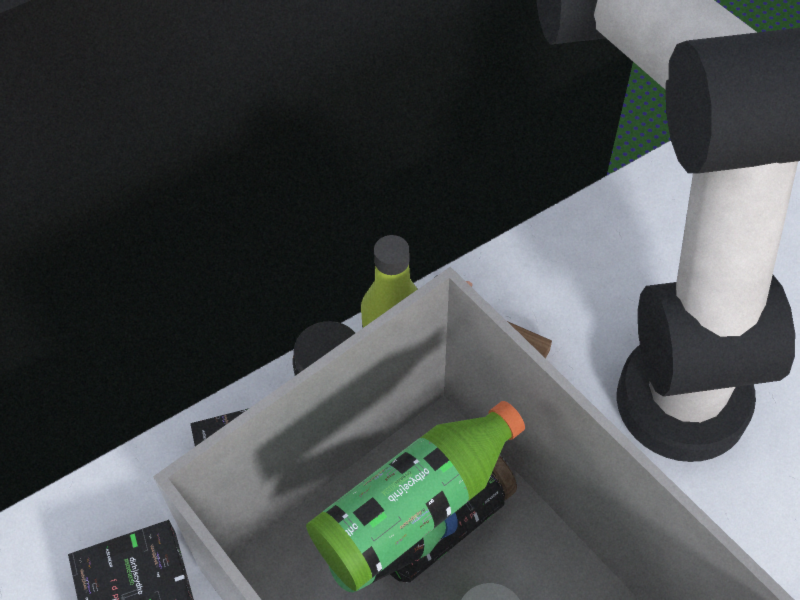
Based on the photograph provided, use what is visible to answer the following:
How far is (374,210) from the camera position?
1.437 meters

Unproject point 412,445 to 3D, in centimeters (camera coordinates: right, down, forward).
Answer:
(1.0, 11.5, 87.3)

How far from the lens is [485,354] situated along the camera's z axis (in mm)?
965

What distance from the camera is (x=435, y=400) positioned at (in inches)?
43.69

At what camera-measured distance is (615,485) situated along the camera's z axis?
90.0 cm

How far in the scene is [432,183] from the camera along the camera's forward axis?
146.9 cm

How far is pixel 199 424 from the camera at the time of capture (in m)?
1.071

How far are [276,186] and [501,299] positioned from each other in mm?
301

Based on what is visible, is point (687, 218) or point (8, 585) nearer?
point (687, 218)

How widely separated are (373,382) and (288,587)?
8.28 inches

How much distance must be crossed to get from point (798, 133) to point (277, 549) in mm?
586

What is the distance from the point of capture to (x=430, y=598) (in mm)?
1006

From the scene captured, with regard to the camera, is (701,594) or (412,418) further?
(412,418)

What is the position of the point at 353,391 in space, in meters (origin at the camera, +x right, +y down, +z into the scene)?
(-0.041, 0.080, 0.960)

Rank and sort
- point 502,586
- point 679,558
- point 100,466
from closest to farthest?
point 679,558 → point 502,586 → point 100,466

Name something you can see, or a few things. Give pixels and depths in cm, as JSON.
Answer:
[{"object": "bottle", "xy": [411, 494], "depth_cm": 83.8}]

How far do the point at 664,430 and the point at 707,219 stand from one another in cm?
26.1

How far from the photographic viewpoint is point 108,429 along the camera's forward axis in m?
1.460
